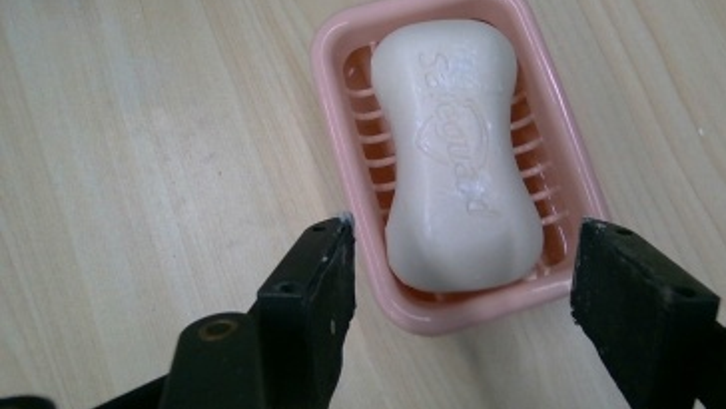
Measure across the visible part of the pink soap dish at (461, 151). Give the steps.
Real size: about 8.2 cm
Edges: (344, 187), (571, 118)
Size in pixels = sqrt((571 - 344)^2 + (187 - 118)^2) = 237 px
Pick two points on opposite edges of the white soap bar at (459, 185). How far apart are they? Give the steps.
Real size: about 8.9 cm
Edges: (445, 20), (468, 290)
Size in pixels = sqrt((468 - 445)^2 + (290 - 20)^2) = 271 px
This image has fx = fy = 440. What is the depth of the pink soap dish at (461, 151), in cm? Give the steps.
Depth = focal length * real size / size in pixels = 440 * 8.2 / 237 = 15.2 cm
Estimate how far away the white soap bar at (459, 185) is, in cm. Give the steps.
Depth = focal length * real size / size in pixels = 440 * 8.9 / 271 = 14.5 cm
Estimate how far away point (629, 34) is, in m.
0.195
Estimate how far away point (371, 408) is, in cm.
16.7
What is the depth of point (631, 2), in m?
0.198
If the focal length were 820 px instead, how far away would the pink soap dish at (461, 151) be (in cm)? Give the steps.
Depth = focal length * real size / size in pixels = 820 * 8.2 / 237 = 28.4 cm
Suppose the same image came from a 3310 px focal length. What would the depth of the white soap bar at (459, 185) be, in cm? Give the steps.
Depth = focal length * real size / size in pixels = 3310 * 8.9 / 271 = 108.7 cm
